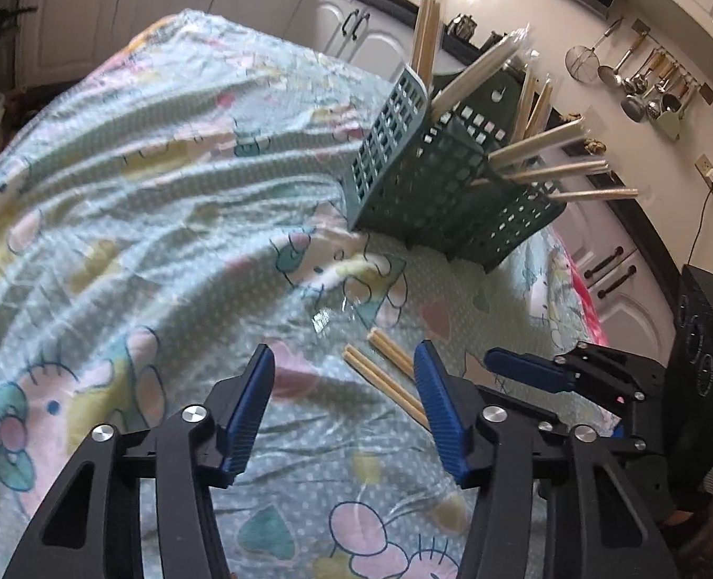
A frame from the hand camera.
depth of the point at <365, 488>
Report lengths in m. No need to be exact.
0.15 m

From the point at <550, 408>, how far is the point at <348, 459>? Report lengths in m. No need to be exact.
0.22 m

How much extra depth does the point at <233, 87> have over the point at <176, 497>? Report lengths in m. No need to be exact.
0.23 m

How far does the camera sit from the point at <348, 459>? Report lengths in m. No need to be exact.
0.15 m

Distance of the point at <190, 231> from the lens? Report lengths in m. No need to be exact.
0.18 m

What is the depth value of the point at <550, 408>? Report lengths in m. No need to be exact.
0.26 m

Tell me the distance between the camera and the point at <292, 315>. Report lengths in m. No need to be exact.
0.18 m

